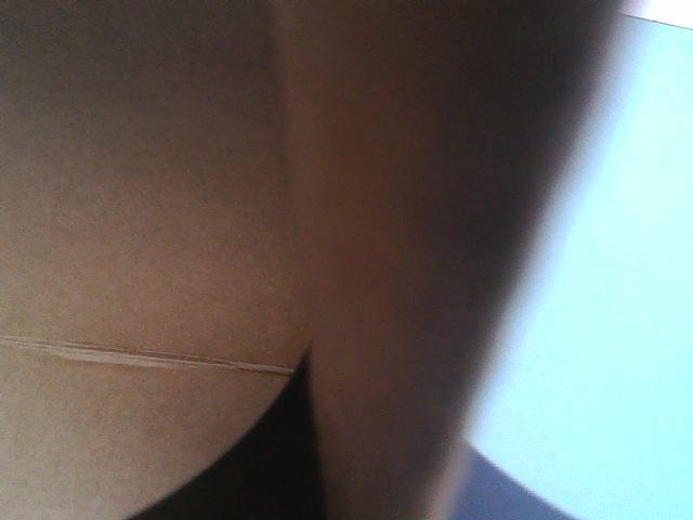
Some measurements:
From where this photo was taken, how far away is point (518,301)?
Relative to the camera, point (518,301) sits at a depth of 16.7 in.
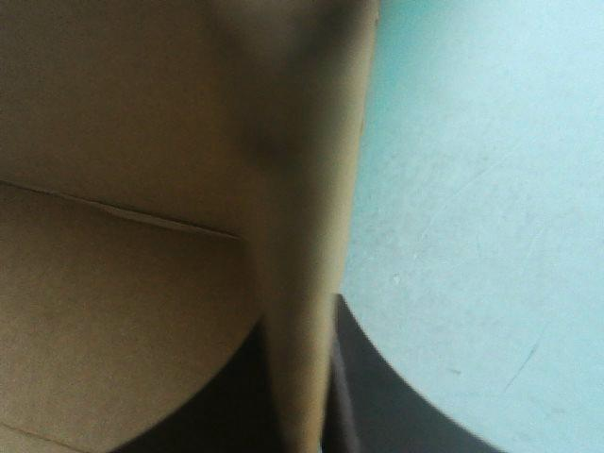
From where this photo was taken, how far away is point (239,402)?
Relative to the camera, point (239,402) sits at a depth of 2.8 in.
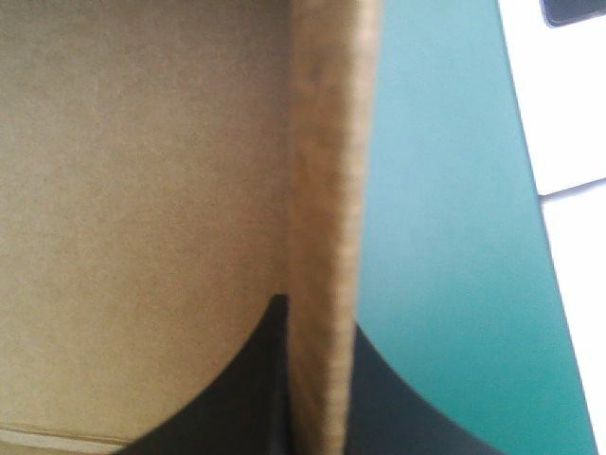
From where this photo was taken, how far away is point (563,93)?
Relative to the camera, point (563,93) sits at a depth of 9.4 in.
